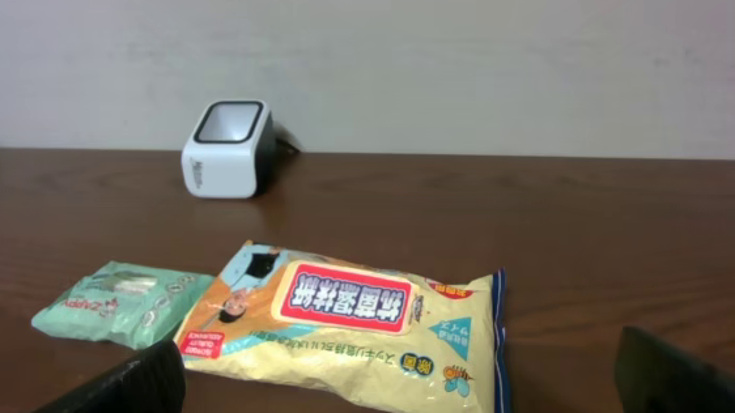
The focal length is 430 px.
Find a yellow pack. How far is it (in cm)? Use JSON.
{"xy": [315, 322], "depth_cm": 26.9}
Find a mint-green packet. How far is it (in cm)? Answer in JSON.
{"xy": [126, 305], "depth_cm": 30.4}
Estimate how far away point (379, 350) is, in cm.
24.7
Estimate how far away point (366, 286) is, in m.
0.286
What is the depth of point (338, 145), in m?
0.604
